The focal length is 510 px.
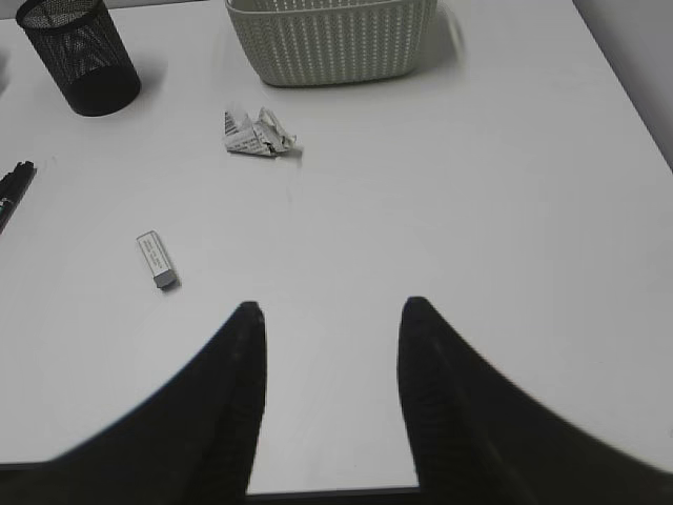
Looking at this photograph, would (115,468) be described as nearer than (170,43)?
Yes

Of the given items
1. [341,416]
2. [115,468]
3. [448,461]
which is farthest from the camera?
[341,416]

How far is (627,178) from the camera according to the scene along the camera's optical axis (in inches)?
16.08

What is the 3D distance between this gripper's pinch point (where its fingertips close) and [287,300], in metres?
0.249

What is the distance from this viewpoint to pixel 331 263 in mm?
383

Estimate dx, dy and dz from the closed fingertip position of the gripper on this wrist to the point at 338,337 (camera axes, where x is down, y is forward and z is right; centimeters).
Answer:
(4.4, 22.5, 0.1)

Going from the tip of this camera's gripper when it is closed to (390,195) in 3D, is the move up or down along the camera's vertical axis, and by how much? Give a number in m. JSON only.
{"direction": "up", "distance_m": 0.056}

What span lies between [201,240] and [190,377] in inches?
13.12

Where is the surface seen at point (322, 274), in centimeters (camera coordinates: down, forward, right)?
(3.0, 37.8, -1.2)

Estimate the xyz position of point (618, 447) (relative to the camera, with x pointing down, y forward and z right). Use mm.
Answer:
(120, 290, 156)

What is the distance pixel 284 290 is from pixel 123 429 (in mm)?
301

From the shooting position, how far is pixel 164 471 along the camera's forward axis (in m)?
0.060

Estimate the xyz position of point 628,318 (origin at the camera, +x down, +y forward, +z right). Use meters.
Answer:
(0.055, 0.338, 0.188)

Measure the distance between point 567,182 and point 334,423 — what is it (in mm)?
260

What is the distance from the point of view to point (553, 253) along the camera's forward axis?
37.3cm

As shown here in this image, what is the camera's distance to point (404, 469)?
0.293 meters

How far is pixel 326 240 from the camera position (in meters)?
0.397

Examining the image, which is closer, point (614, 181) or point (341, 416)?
point (341, 416)

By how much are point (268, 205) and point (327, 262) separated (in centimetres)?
7.7

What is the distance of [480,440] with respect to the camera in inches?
2.67

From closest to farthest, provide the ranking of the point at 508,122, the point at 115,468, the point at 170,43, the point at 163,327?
1. the point at 115,468
2. the point at 163,327
3. the point at 508,122
4. the point at 170,43

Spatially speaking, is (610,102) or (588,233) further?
(610,102)

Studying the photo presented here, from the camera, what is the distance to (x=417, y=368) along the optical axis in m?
0.100

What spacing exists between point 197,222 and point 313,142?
126 mm

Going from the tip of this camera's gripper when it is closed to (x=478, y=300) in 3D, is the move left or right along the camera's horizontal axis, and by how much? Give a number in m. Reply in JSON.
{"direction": "right", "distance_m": 0.097}

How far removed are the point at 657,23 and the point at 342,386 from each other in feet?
1.359

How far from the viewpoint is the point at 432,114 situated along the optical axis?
47.4cm
